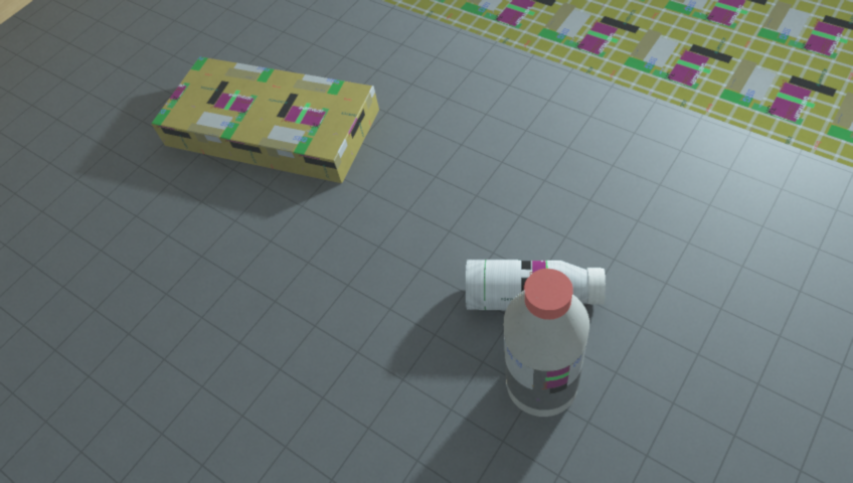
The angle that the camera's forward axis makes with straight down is 34°.
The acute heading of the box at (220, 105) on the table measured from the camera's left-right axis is 19°.
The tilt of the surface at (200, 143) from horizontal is 90°.
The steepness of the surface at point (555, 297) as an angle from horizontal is 0°.
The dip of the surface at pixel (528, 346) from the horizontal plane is 62°.
